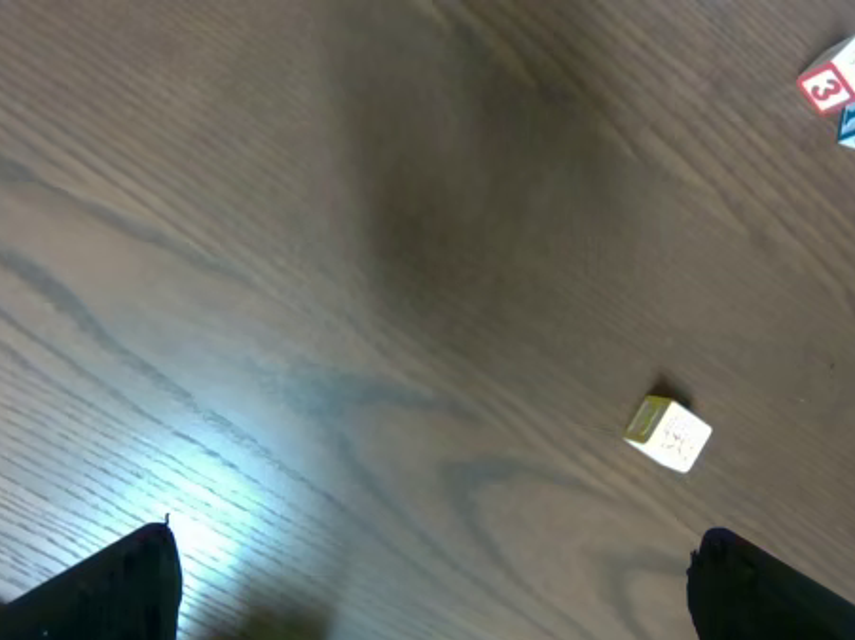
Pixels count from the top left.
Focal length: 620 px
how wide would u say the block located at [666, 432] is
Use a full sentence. Edge to edge, the block located at [666, 432] spans 0.040 m.
